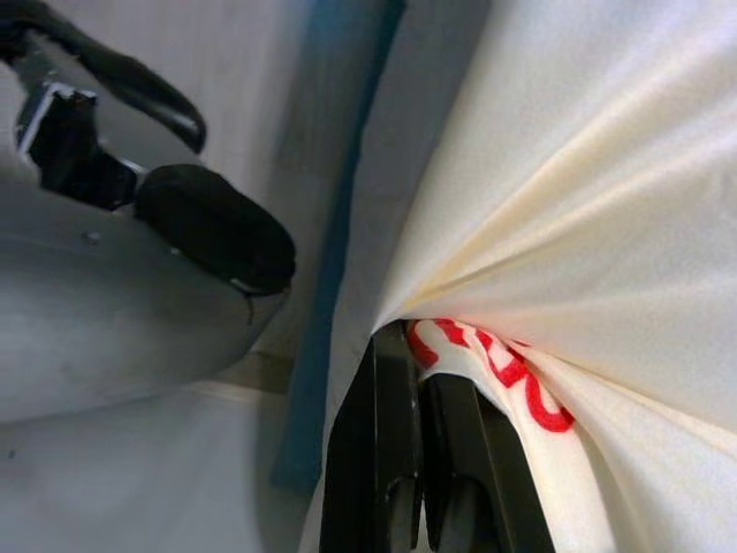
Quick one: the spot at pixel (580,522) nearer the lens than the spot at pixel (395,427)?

no

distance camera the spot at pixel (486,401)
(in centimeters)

7.5

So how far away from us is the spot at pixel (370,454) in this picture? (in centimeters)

6.5

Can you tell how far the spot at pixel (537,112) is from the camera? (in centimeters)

7.8

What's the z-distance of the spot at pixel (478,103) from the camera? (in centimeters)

7.9

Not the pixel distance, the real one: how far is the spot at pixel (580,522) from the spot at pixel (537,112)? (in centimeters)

8.1

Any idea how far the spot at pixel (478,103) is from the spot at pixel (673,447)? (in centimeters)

7.9

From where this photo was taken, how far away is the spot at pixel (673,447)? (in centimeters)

9.8

